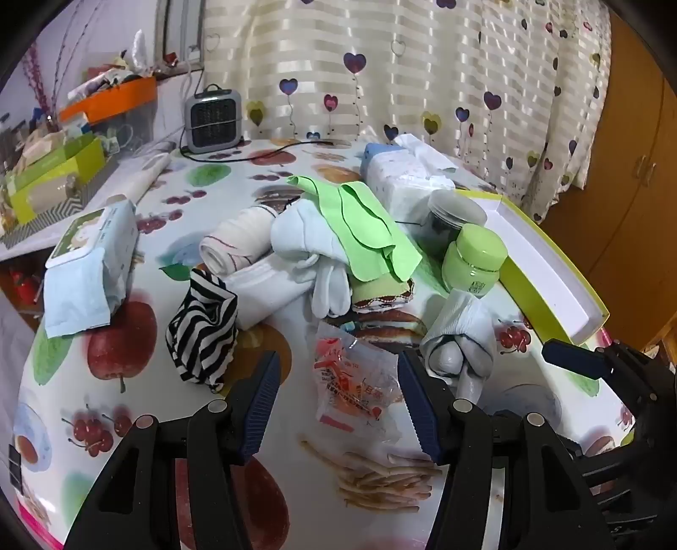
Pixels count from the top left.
(1) What's the z-distance of the spot at pixel <284, 219> from the camera?
Solution: about 16.0 cm
(2) What distance is the spot at pixel <257, 444> from the camera at?
Solution: about 7.3 cm
(3) From where the camera is, is the spot at pixel <366, 394> the more distant one compared to the spot at pixel <263, 101>? True or false?
Solution: false
